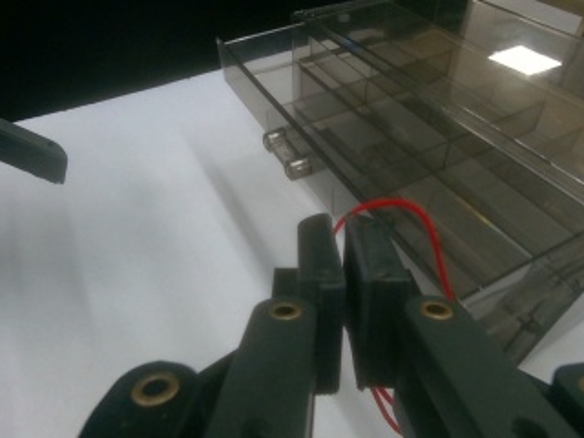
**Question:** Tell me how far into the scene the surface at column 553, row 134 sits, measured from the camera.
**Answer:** 22.7 cm

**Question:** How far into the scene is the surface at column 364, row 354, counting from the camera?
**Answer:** 7.7 cm

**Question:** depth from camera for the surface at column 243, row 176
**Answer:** 31.7 cm

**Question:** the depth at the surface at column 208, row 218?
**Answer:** 28.7 cm

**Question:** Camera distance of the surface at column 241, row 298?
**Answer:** 24.1 cm

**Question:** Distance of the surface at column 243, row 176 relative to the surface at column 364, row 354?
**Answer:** 25.3 cm

